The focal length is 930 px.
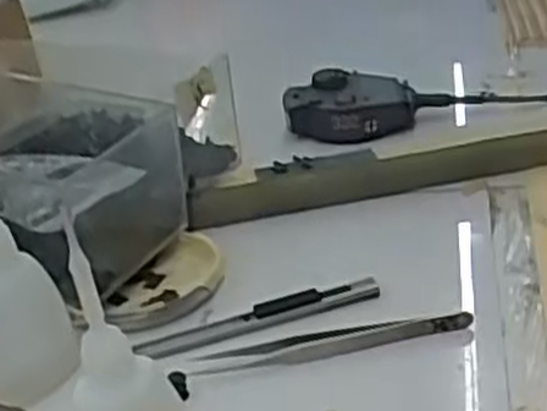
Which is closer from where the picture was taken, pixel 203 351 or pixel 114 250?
pixel 203 351

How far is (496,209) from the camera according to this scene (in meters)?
0.517

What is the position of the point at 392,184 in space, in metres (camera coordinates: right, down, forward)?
(0.070, -0.013, 0.546)

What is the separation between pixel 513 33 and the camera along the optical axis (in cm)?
76.2

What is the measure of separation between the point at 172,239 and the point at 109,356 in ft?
0.645

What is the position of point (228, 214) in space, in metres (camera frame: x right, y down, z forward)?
(-0.025, 0.005, 0.544)

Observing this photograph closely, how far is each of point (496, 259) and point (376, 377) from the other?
11.3 centimetres

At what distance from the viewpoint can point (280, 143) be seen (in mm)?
646

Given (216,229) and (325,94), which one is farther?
(325,94)

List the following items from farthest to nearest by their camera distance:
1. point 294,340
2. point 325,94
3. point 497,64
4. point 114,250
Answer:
point 497,64, point 325,94, point 114,250, point 294,340

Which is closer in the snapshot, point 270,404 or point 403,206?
point 270,404

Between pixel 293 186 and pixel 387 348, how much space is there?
14.9 cm

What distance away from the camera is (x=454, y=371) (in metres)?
0.399

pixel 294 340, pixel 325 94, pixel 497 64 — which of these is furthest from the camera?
pixel 497 64

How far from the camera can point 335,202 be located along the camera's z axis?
1.793ft

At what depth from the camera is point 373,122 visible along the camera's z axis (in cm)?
61.1

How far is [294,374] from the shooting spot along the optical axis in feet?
1.344

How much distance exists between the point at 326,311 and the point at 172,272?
0.101 m

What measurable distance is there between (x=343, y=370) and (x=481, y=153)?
0.195m

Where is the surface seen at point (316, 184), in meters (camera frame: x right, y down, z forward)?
(0.025, -0.012, 0.542)

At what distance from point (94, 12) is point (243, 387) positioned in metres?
0.693

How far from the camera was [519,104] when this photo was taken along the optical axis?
2.101ft

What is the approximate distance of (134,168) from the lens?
514mm
